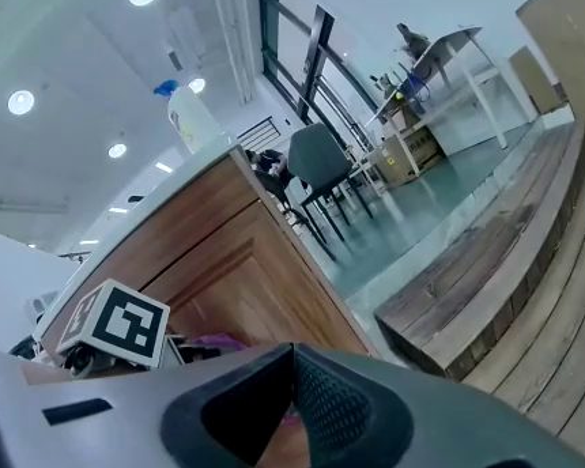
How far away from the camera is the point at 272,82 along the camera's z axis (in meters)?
5.03

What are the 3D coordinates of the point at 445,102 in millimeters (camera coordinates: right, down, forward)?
(1239, -1093, 1292)

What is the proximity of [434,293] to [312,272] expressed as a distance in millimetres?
503

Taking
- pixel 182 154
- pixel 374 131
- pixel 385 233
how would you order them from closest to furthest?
pixel 385 233
pixel 374 131
pixel 182 154

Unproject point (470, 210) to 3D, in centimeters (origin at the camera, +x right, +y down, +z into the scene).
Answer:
(74.9, -11.0, 70.6)

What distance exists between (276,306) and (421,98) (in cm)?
191.3

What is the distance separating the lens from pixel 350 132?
3.82 meters

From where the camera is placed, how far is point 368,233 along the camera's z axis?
1.24 m

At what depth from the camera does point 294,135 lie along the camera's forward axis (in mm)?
1300

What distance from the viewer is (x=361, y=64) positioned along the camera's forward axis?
8.179 ft

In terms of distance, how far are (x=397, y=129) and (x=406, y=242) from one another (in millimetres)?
1662

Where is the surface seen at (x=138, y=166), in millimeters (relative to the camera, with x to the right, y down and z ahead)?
(-4233, -1890, 4790)

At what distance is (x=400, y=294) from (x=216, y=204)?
0.67 meters

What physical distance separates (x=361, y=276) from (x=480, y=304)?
43.1 centimetres

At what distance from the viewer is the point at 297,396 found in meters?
0.09

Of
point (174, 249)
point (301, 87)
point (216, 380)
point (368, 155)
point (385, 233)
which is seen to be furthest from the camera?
point (301, 87)

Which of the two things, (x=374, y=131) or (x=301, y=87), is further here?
(x=301, y=87)

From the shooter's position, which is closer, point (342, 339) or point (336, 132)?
point (342, 339)

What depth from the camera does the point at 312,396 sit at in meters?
0.08

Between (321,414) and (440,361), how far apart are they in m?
0.45

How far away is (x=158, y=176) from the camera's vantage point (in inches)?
200.06

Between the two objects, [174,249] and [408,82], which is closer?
[174,249]

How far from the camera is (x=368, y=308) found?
673 mm
